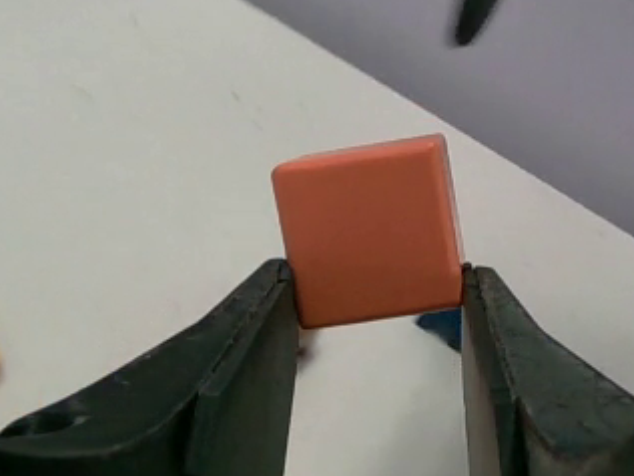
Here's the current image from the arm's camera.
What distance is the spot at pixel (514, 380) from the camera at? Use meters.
0.088 m, roughly.
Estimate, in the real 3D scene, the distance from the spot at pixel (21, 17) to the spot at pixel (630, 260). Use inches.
About 21.9 in.
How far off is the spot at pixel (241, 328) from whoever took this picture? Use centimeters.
Roughly 10.9 cm.
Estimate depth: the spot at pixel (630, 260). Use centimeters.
Maybe 70.0 cm.
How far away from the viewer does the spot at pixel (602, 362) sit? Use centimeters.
Close to 56.8 cm.
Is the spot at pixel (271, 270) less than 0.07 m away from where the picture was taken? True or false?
False.
